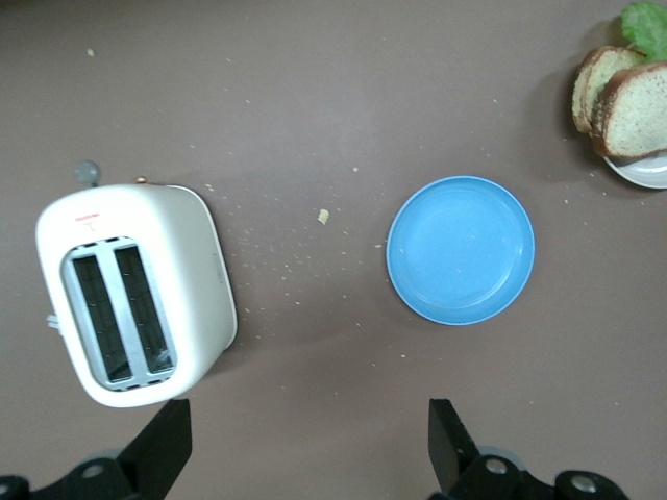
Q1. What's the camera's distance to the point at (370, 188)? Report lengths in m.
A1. The point at (370, 188) sits about 0.540 m away.

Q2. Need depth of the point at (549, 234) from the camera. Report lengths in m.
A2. About 0.554 m from the camera.

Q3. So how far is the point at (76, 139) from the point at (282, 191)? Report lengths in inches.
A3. I'd say 10.9 in.

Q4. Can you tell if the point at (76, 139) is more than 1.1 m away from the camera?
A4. no

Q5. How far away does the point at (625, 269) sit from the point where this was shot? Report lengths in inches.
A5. Maybe 22.1 in.

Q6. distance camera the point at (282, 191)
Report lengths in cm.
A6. About 53.7 cm.

